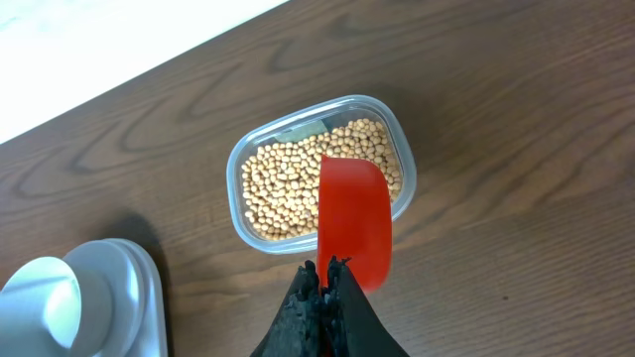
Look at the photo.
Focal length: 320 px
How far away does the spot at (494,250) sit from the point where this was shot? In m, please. The spot at (494,250) sits about 0.279 metres away.
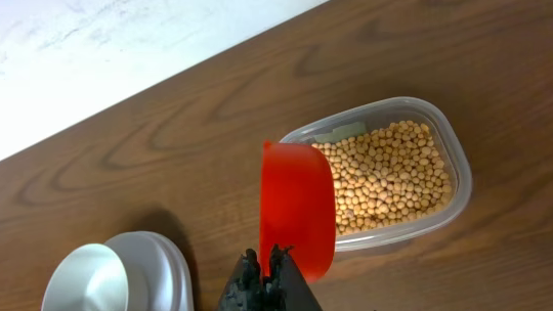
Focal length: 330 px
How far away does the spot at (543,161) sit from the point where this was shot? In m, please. The spot at (543,161) sits about 0.311 metres away.
